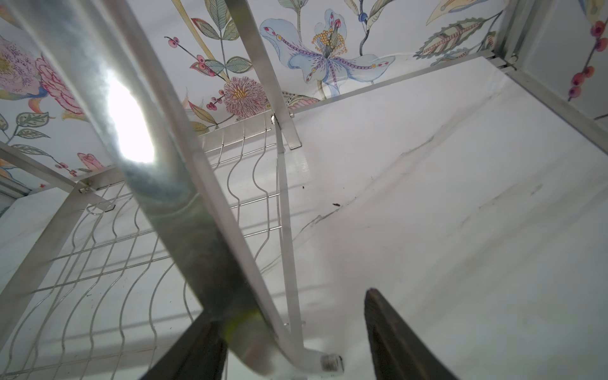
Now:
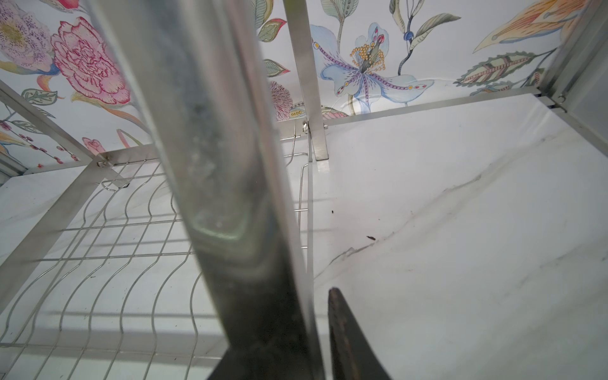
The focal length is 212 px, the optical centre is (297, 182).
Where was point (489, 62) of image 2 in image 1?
[443, 32]
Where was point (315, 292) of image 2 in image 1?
[290, 256]
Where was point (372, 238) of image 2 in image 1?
[337, 205]
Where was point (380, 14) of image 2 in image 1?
[332, 2]
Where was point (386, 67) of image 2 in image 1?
[347, 50]
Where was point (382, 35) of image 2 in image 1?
[338, 20]
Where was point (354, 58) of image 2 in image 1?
[317, 45]
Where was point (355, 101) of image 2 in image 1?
[325, 85]
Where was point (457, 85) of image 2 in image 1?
[417, 58]
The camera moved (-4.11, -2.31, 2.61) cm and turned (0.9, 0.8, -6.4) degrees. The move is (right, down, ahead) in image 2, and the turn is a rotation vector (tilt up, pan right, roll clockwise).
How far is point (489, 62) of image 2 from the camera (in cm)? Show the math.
In image 1: (443, 32)
Lens distortion: small, but non-square pixels can throw off triangulation
Estimated depth ~ 33.6 cm
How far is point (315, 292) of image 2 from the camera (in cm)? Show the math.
In image 1: (290, 256)
Lens distortion: small, but non-square pixels can throw off triangulation
Estimated depth ~ 21.7 cm
